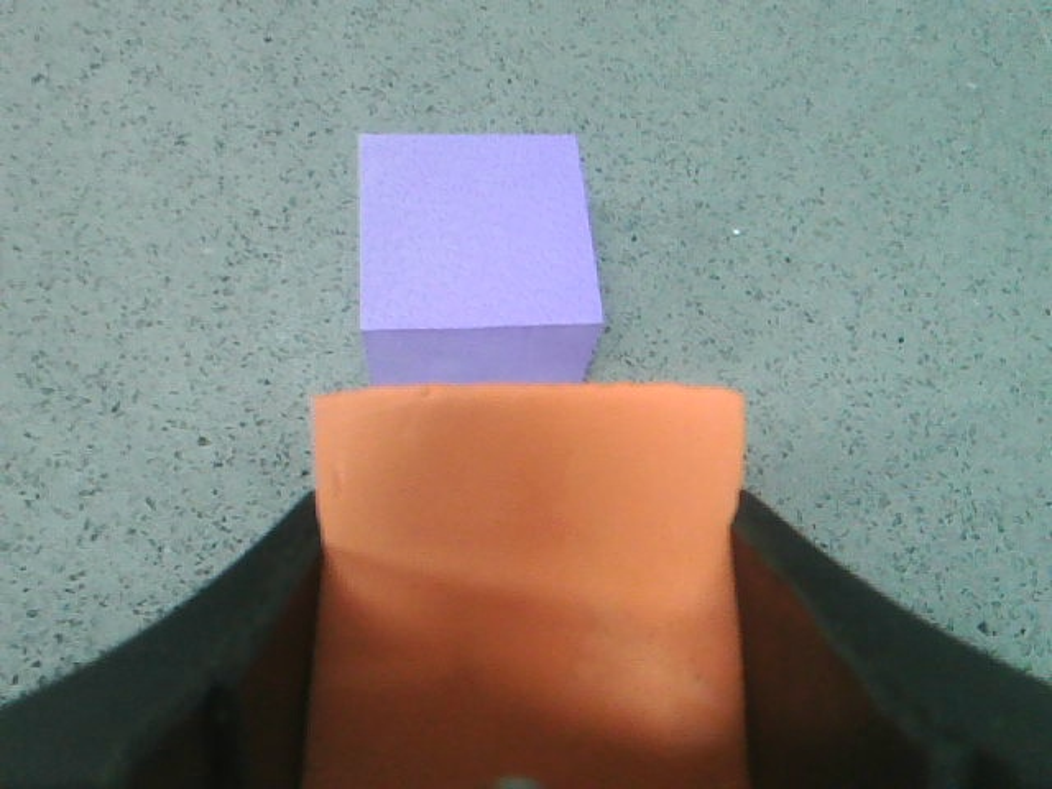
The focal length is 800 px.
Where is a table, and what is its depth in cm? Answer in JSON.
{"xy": [855, 198], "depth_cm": 30.5}
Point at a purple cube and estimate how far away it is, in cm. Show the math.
Location: (479, 247)
Edges: (360, 259), (595, 256)
Apparent size = sqrt((595 - 360)^2 + (259 - 256)^2) = 235 px
Real size ≈ 6.0 cm
Distance from the camera = focal length * real size / apparent size = 800 * 6.0 / 235 = 20.4 cm
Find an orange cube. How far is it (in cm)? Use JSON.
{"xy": [526, 561], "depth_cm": 9.8}
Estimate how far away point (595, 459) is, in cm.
10.0
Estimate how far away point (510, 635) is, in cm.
9.8
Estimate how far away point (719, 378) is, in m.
0.27
